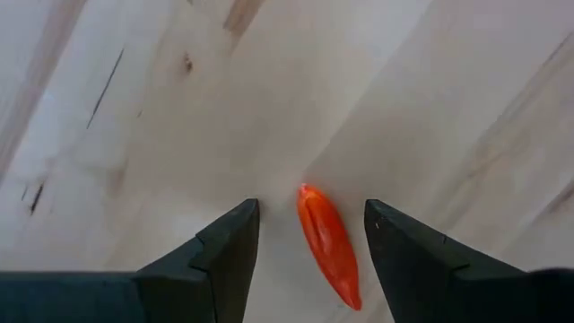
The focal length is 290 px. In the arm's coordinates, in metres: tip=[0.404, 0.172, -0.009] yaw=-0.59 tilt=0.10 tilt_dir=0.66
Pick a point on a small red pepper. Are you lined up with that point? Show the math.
Small red pepper: pixel (327, 242)
Going straight down, the gripper lands at: (315, 214)
Error right in the picture ≈ 0.004 m
Error up in the picture ≈ -0.008 m
Picture right, in the arm's axes = (cos(yaw), sin(yaw)) = (cos(-0.59), sin(-0.59)) = (0.831, -0.556)
Picture up, in the arm's axes = (-sin(yaw), cos(yaw)) = (0.556, 0.831)
Move = error right × picture right + error up × picture up = 0.004 × (0.831, -0.556) + (-0.008) × (0.556, 0.831) = (-0.001, -0.009) m
Target = tip + move = (0.404, 0.172) + (-0.001, -0.009) = (0.403, 0.163) m
Distance to move = √((-0.001)² + (-0.009)²) = 0.009 m
Lined up (within 0.02 m)? 0.009 < 0.02, so yes
